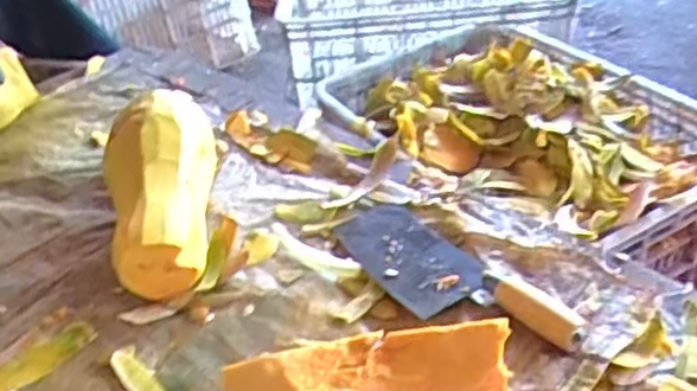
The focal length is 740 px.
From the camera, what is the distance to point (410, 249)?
0.73m

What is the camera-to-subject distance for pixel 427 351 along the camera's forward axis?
0.58m

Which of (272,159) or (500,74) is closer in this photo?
(272,159)

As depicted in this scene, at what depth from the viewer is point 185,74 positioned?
3.581 feet

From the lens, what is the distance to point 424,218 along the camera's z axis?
30.05 inches

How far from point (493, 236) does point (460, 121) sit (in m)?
0.25

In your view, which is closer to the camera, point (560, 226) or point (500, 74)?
point (560, 226)

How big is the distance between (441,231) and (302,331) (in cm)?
17.8

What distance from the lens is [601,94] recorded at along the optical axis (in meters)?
0.95

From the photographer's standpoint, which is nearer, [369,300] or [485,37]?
[369,300]

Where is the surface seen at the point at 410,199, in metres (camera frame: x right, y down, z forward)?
(0.067, 0.004, 0.799)

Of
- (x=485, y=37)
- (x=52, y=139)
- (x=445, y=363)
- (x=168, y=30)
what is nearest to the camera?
(x=445, y=363)

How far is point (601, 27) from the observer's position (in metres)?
1.67

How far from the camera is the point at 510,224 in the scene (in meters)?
0.76

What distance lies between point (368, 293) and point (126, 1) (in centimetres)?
103.1

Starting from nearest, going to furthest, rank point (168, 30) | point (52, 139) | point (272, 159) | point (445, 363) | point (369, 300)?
point (445, 363), point (369, 300), point (272, 159), point (52, 139), point (168, 30)

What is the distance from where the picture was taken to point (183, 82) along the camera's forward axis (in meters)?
1.08

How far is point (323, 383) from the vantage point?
58.4cm

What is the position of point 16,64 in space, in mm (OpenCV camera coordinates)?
(-441, -174, 985)

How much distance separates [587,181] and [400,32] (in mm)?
502

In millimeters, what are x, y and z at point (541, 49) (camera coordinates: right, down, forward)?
(276, -210, 1064)

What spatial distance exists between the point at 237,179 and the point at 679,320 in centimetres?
48.6

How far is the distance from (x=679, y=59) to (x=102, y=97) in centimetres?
118.9
